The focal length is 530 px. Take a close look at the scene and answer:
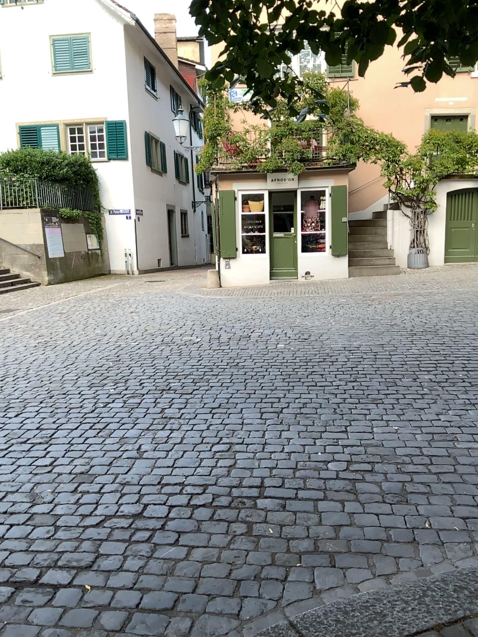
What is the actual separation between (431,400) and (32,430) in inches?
131

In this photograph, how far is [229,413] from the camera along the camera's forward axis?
4.51 metres

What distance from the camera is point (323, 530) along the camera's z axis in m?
2.77

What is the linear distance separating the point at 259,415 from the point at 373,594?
7.66 ft

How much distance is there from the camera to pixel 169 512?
9.80 ft

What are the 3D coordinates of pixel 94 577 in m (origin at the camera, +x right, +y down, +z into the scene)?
(-0.68, 1.21, 2.46)

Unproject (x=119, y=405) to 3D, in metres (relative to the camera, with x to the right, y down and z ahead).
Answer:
(-1.09, 0.81, 4.79)

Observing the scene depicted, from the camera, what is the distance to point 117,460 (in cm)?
369

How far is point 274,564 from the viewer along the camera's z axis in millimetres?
2492

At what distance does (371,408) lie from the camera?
4457 millimetres

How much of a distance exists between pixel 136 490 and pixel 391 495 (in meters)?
1.53

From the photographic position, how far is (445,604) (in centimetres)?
205

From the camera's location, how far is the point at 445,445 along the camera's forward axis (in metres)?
3.69

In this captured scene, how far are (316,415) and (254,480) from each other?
46.8 inches

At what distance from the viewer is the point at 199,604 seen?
88.4 inches

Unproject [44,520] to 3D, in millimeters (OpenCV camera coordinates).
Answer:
(-1097, 1144, 2973)
